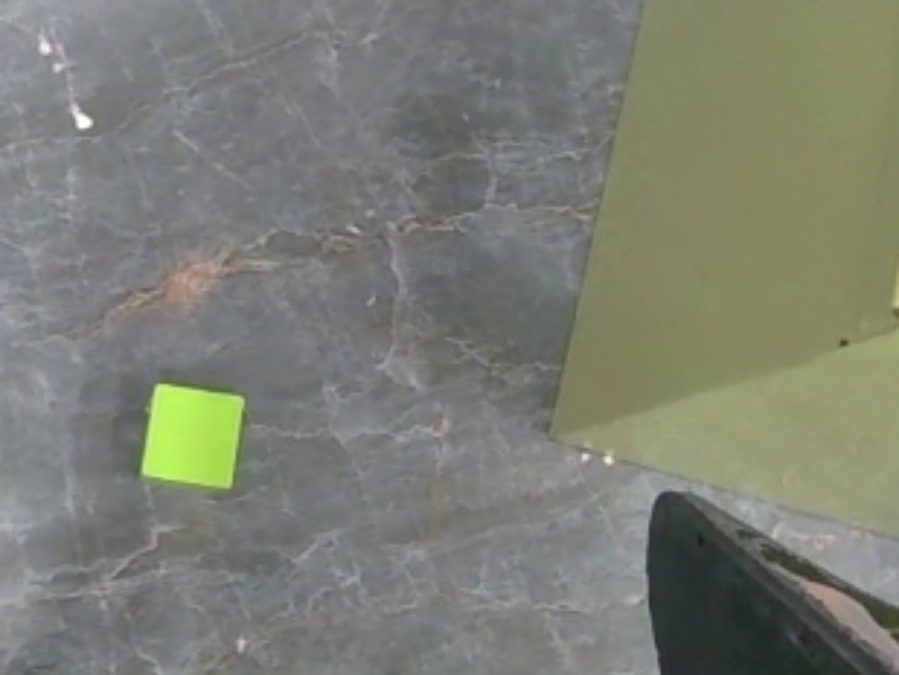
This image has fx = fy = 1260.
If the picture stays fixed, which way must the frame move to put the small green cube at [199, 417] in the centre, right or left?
left
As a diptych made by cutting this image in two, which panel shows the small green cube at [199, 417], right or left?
left
